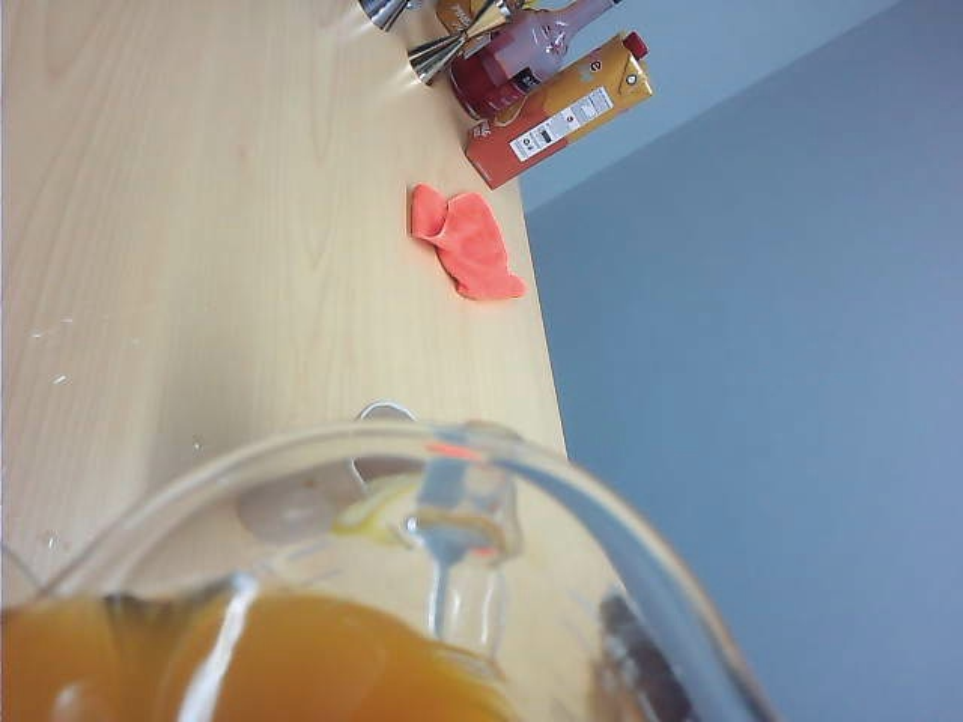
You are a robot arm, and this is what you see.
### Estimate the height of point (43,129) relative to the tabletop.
0.000 m

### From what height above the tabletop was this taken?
0.312 m

